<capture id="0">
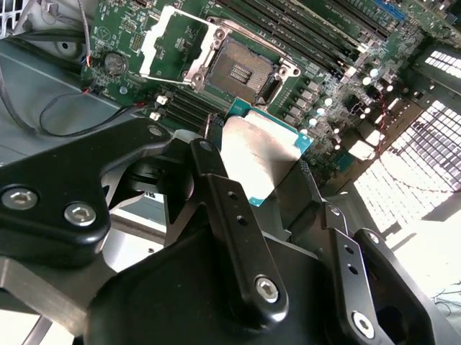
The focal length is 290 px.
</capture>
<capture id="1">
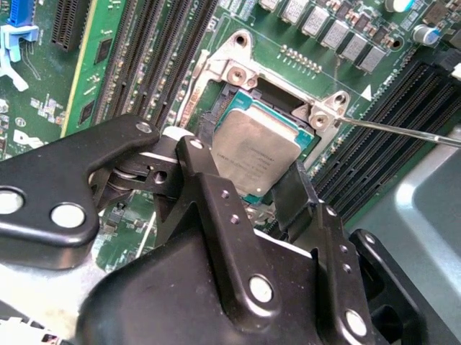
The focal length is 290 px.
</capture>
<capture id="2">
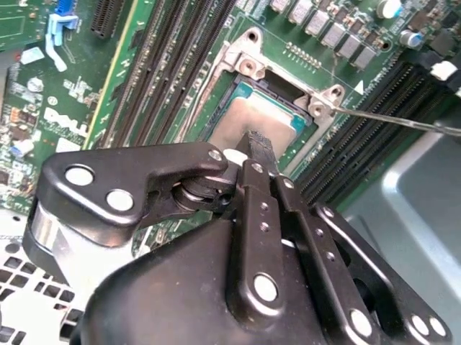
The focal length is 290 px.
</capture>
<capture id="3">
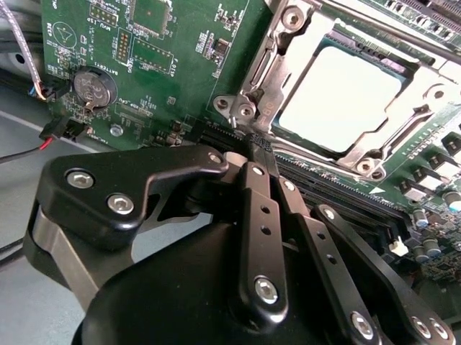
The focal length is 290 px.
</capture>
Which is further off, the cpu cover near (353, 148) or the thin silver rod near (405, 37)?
The cpu cover.
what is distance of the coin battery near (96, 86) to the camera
14.8 centimeters.
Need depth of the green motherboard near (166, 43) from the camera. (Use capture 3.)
13.3 centimeters.
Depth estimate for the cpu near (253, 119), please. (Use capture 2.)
16.0 centimeters.
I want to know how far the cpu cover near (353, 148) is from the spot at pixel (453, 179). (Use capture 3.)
6.2 centimeters.
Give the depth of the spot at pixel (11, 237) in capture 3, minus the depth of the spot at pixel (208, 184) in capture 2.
3.1 centimeters.
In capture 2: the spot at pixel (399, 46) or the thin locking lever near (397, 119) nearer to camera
The thin locking lever near (397, 119).
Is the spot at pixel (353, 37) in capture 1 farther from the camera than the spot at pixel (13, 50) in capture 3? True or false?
False.
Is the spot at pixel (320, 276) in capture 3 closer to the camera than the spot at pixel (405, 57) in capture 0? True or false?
True.
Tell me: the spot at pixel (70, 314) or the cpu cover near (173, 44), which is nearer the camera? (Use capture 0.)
The spot at pixel (70, 314).
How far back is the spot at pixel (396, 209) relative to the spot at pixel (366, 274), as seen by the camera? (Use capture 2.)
6.8 centimeters.
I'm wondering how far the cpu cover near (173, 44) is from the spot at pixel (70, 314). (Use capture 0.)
26.2 centimeters.
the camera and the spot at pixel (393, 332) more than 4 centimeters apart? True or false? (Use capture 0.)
True.
